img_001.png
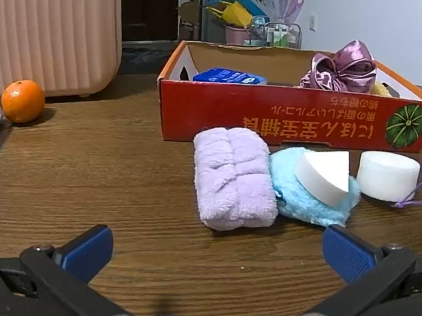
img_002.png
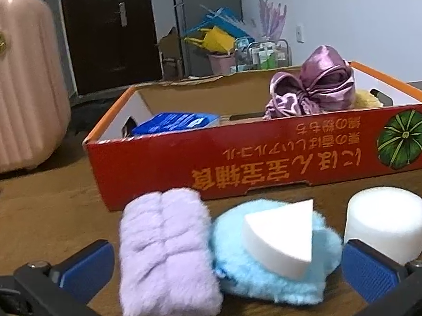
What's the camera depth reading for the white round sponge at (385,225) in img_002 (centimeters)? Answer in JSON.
{"answer_cm": 20.4}
